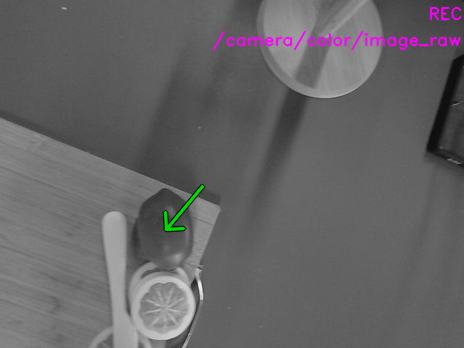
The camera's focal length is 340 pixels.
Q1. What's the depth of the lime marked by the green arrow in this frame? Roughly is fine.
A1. 29cm

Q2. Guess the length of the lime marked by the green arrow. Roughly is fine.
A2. 7cm

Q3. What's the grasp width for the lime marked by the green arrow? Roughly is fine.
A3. 5cm

